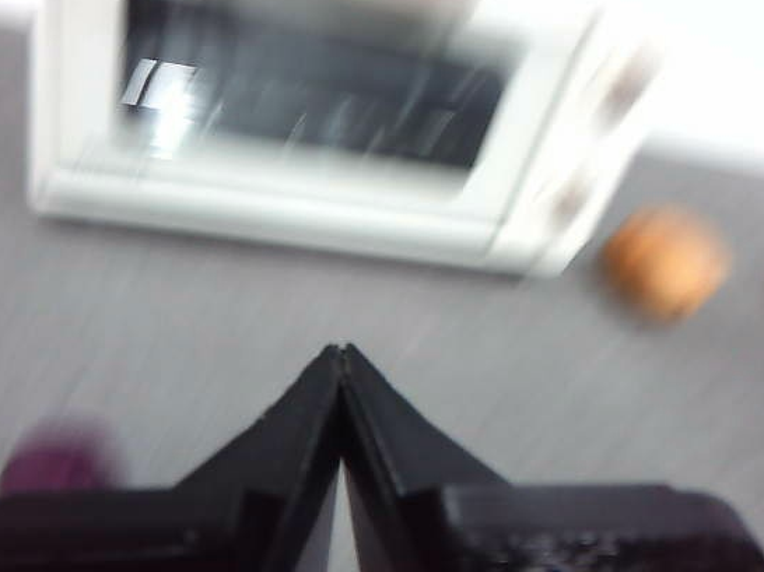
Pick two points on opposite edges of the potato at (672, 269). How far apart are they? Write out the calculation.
Physical span: about 8.6 cm
Endpoints: (624, 220), (705, 302)
Span in pixels = sqrt((705 - 624)^2 + (302 - 220)^2) = 115 px
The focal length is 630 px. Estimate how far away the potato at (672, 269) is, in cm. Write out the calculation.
Depth = focal length * physical span / span in pixels = 630 * 8.6 / 115 = 47.1 cm
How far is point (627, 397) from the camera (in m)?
0.395
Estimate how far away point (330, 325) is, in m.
0.387
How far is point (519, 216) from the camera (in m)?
0.432
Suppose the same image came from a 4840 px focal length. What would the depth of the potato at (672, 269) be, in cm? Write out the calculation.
Depth = focal length * physical span / span in pixels = 4840 * 8.6 / 115 = 361.9 cm
